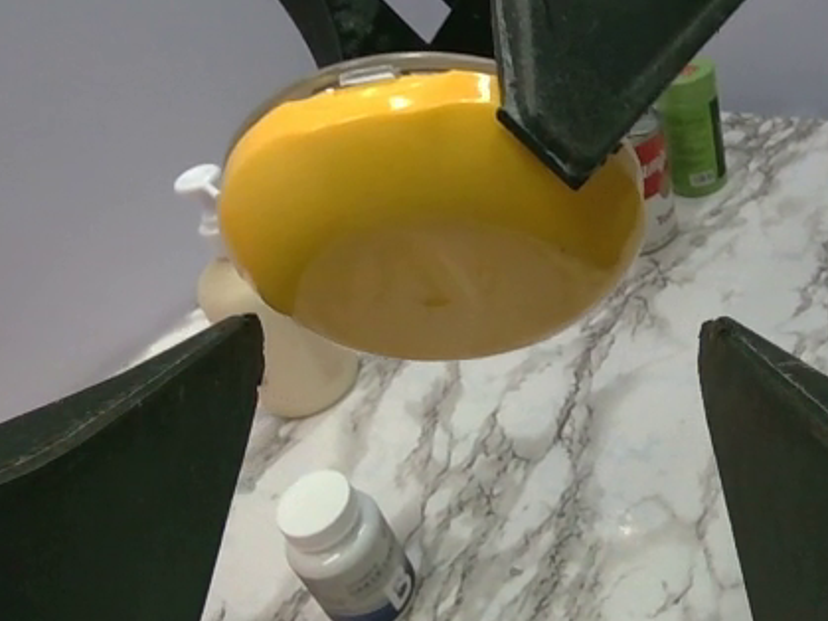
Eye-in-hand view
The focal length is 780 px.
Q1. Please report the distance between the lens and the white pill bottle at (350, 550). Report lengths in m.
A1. Roughly 0.375 metres from the viewpoint.

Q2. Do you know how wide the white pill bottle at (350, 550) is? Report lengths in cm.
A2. About 5.0 centimetres, judging by the image.

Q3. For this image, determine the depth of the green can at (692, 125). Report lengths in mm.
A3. It's about 615 millimetres away.

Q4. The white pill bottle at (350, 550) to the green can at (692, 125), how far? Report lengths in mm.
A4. Looks like 407 millimetres.

